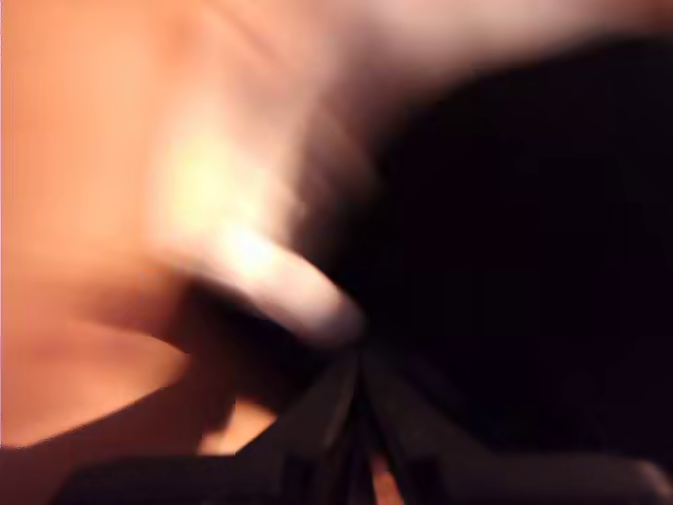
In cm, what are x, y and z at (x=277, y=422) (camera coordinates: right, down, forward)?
(-1.3, 3.0, 9.0)

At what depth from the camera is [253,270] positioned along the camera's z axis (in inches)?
7.57

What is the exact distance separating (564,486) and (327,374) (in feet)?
0.217

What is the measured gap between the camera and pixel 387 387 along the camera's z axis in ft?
0.341

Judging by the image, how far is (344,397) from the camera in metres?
0.101

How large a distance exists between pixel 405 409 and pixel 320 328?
102 millimetres

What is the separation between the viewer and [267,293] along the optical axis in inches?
7.51

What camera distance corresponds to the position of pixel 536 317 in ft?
0.731

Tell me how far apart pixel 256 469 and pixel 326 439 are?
2.9 cm

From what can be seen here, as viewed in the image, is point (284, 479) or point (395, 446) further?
point (395, 446)

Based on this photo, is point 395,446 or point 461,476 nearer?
point 461,476

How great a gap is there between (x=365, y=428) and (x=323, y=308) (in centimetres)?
7.9

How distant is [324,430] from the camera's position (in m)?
0.086

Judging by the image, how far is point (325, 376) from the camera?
0.111m

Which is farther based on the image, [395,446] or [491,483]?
[395,446]

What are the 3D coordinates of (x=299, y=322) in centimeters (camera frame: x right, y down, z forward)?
(-2.0, 2.4, 19.2)

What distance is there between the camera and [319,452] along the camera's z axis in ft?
0.260
